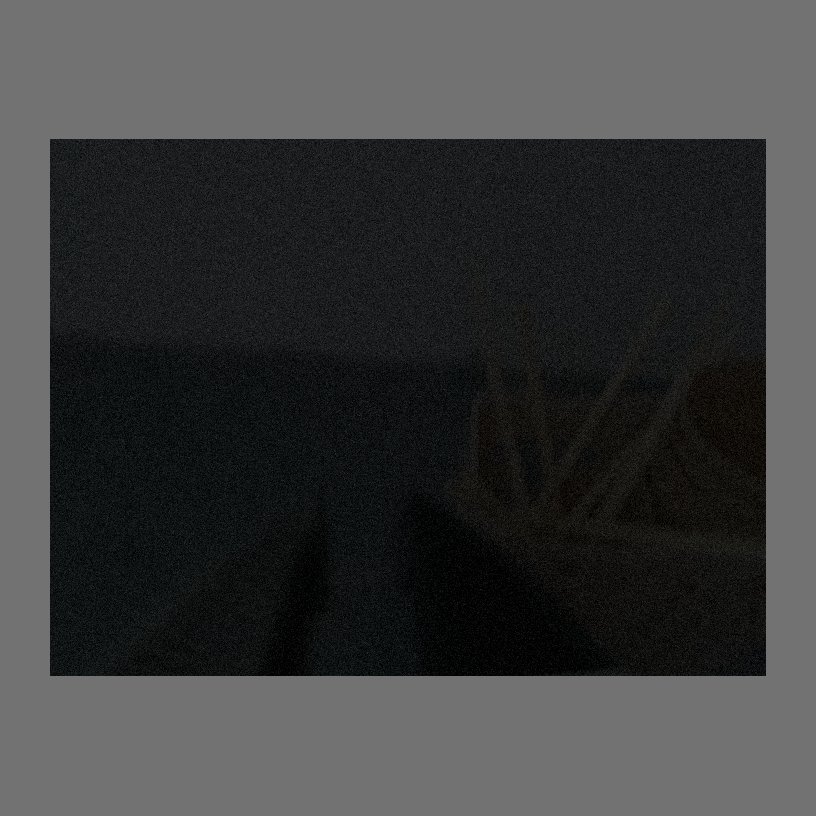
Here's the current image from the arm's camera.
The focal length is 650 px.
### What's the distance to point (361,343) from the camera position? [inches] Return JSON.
{"value_in": 20.1}

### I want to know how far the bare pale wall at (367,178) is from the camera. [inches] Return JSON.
{"value_in": 16.0}

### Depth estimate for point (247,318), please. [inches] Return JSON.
{"value_in": 19.6}

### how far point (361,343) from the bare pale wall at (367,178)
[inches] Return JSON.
{"value_in": 5.5}

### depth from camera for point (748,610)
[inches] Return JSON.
{"value_in": 10.5}

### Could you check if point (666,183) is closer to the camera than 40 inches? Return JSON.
{"value": true}

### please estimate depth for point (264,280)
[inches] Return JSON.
{"value_in": 18.6}

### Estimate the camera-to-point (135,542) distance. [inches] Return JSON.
{"value_in": 15.6}

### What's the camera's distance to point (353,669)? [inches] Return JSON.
{"value_in": 13.8}

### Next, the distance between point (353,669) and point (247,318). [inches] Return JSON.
{"value_in": 10.7}

